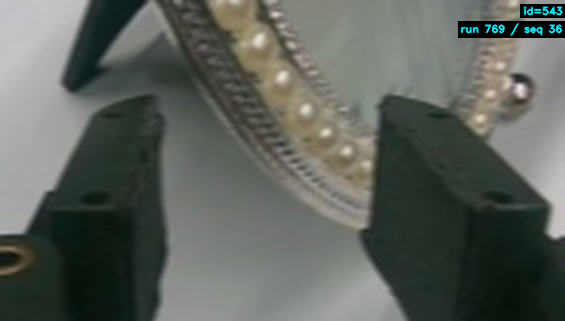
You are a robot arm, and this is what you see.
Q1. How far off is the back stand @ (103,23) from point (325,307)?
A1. Roughly 0.100 m.

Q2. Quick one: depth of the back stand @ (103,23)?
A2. It's about 0.188 m away.

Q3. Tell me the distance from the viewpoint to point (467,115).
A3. Approximately 0.164 m.

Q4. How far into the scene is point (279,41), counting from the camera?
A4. About 0.097 m from the camera.

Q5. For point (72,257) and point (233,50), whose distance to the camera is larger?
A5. I think point (233,50).

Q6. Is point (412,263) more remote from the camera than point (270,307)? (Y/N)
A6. N.

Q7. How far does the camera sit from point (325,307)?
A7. It's about 0.158 m away.

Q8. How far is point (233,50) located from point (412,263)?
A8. That's roughly 0.039 m.

